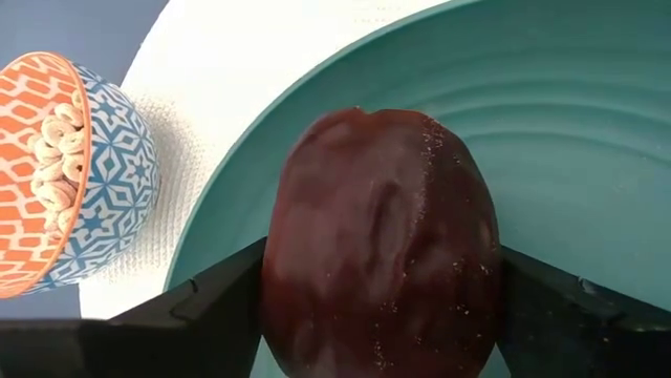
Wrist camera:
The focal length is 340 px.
Q1. Are the gripper fingertips closer than 6.6cm to the bowl seen at (x=78, y=194)? Write 1 for yes and 0 for no.
A1. 0

Q2. For the plate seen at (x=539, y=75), what's the left/right correction for the gripper?
A2. Right: 5cm.

Q3. Is the dark red fruit less than 3cm away from the gripper tips or not? Write 1 for yes and 0 for no.
A3. 0

